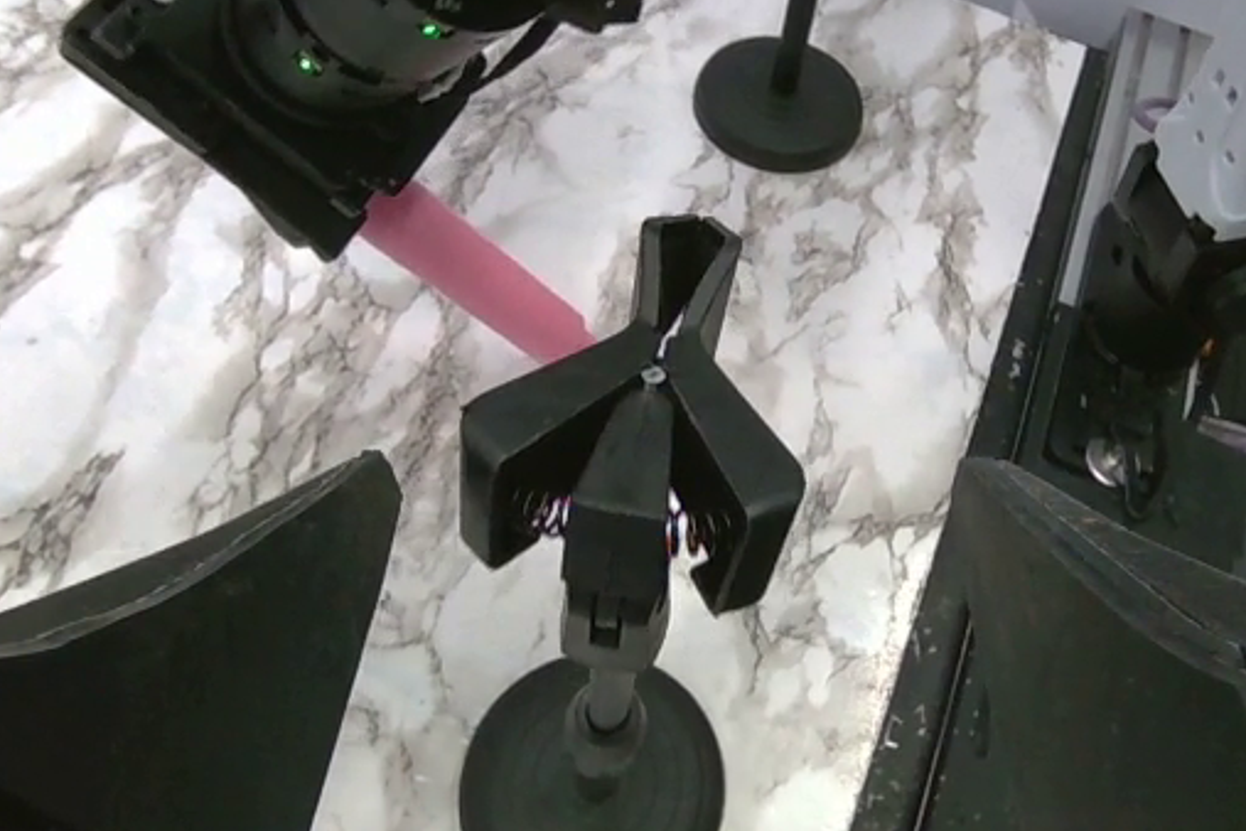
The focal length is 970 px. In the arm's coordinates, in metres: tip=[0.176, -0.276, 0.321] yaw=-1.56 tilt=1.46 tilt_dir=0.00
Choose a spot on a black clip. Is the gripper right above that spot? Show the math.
Black clip: pixel (581, 451)
Spot straight below the gripper: (680, 487)
Offset right in the image ≈ -0.015 m
Offset up in the image ≈ 0.003 m
Image right, in the arm's axes = (cos(yaw), sin(yaw)) = (cos(-1.56), sin(-1.56)) = (0.011, -1.000)
Image up, in the arm's axes = (-sin(yaw), cos(yaw)) = (1.000, 0.011)
Move = offset right × image right + offset up × image up = -0.015 × (0.011, -1.000) + 0.003 × (1.000, 0.011) = (0.003, 0.015) m
Target = tip + move = (0.176, -0.276) + (0.003, 0.015) = (0.179, -0.261) m
Distance to move = √(0.003² + 0.015²) = 0.015 m
Lined up (within 0.02 m)? 0.015 < 0.02, so yes
